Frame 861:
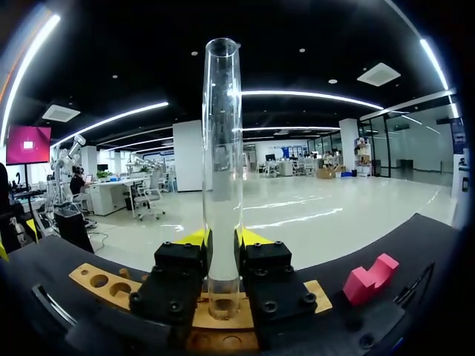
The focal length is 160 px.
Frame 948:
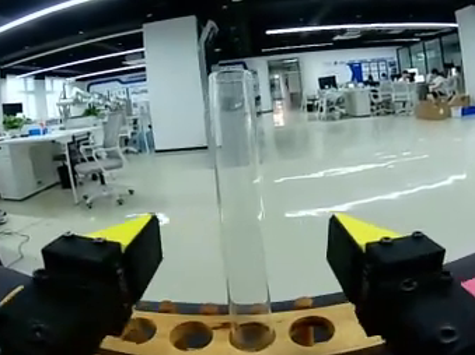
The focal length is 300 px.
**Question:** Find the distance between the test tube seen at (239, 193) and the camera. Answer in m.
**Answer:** 0.09 m

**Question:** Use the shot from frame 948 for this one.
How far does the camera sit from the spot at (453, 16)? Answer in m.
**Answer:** 4.22 m

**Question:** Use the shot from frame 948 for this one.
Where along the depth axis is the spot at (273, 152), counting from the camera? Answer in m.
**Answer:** 4.13 m

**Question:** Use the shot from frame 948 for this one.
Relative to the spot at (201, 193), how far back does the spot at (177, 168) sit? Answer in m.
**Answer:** 0.93 m

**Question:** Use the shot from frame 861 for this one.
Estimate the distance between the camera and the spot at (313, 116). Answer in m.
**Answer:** 4.93 m

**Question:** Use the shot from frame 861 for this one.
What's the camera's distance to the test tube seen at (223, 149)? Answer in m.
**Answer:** 0.08 m

